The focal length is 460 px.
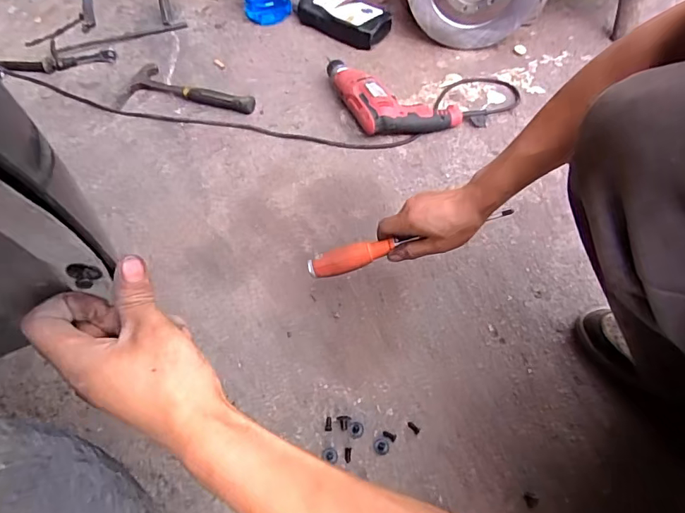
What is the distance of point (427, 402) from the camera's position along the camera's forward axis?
584mm

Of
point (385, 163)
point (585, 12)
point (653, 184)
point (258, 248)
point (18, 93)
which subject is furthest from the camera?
point (585, 12)

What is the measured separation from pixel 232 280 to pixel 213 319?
0.069m

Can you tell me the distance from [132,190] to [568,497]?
790 mm

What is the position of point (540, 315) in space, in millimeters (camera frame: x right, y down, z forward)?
(276, 82, 647)

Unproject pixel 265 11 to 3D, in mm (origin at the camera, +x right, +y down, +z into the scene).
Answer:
(-190, -603, 1132)

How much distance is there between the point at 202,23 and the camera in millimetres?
1145

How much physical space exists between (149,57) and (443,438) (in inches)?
39.61

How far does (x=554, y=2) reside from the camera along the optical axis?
1.152 m

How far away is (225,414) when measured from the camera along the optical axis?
271mm

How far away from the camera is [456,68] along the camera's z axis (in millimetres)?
1019

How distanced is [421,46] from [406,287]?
0.684 meters

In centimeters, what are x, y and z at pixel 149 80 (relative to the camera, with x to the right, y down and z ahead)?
(-41.9, -38.3, 100.5)

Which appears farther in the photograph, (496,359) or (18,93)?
(18,93)

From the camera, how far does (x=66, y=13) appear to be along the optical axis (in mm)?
1166

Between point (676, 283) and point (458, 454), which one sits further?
point (458, 454)

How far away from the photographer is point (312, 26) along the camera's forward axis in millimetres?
1115

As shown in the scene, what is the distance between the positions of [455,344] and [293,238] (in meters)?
0.297

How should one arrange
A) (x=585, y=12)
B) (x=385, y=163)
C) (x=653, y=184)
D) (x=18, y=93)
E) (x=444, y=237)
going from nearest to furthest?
(x=653, y=184) < (x=444, y=237) < (x=385, y=163) < (x=18, y=93) < (x=585, y=12)

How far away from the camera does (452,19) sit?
1.009 metres

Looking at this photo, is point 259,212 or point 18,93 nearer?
point 259,212

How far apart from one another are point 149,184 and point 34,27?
667mm

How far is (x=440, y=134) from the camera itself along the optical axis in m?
0.883
